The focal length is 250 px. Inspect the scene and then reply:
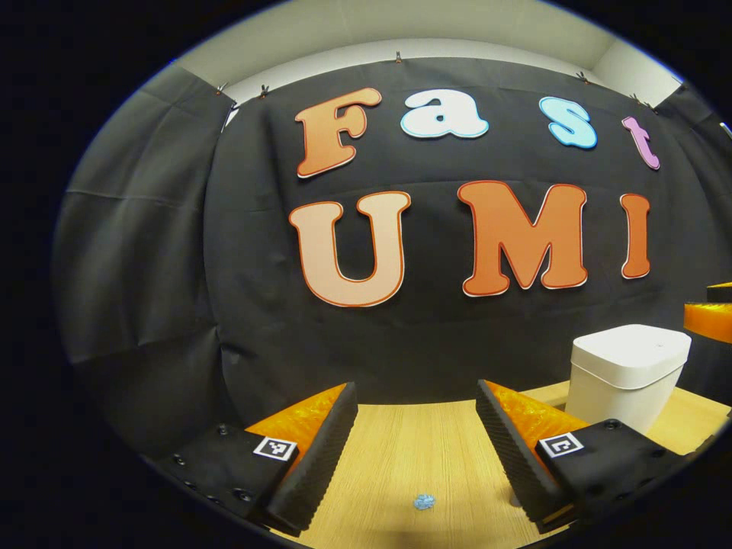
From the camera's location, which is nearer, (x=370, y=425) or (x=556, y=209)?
(x=556, y=209)

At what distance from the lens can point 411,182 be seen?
0.582 meters

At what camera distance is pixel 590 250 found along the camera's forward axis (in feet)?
1.530

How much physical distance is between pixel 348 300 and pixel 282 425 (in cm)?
53.8

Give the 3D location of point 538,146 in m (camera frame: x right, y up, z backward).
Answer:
(0.474, 0.438, -0.485)

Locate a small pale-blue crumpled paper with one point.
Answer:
(424, 502)

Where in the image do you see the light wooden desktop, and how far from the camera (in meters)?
(415, 451), 0.430 meters

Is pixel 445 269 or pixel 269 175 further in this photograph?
pixel 269 175

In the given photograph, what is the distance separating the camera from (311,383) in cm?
68.5

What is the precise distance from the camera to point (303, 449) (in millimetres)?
74

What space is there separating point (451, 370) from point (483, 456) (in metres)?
0.299

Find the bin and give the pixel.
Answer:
[624,373]

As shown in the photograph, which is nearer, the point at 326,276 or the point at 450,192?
the point at 450,192

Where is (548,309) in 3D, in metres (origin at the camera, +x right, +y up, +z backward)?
(0.490, -0.107, -0.521)

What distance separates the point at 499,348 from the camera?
0.566 meters

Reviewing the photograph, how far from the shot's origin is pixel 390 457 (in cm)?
41.7

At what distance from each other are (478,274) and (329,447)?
0.562 m

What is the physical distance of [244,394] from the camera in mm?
580

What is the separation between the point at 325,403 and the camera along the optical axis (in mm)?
121

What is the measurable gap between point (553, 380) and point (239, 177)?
3.982 ft
